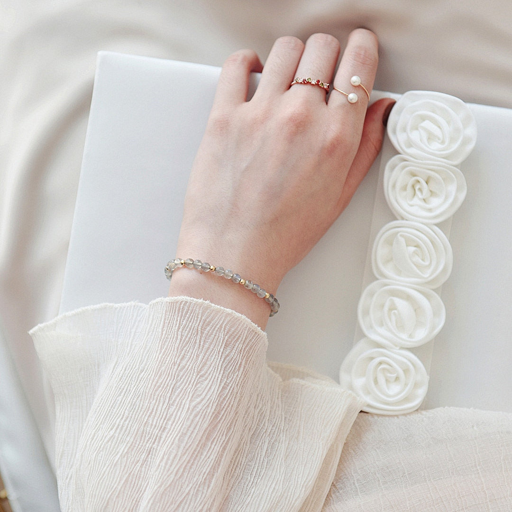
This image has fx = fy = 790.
If you stretched a string from the beaded bracelet at (225, 275) straight to the fabric rosette at (433, 126), how long would it be? Answer: Approximately 5.4 in.
Could you tell me how far apart the surface at (483, 426) and the surface at (490, 269) really are? Answer: Approximately 3.3 in.
I'd like the distance from the camera to the beaded bracelet at (225, 275). Answer: Approximately 15.6 in.
Has the surface at (486, 385) got more than 35 in of space between it and the camera? Answer yes or no. Answer: No.
Tell me the distance between the surface at (234, 94) and the surface at (486, 385). Answer: Approximately 8.2 in.
Can you tell how far the fabric rosette at (433, 126) is from the camera? Answer: Approximately 16.6 in.
Need depth of the surface at (490, 269) from the camera. Answer: Approximately 16.8 in.
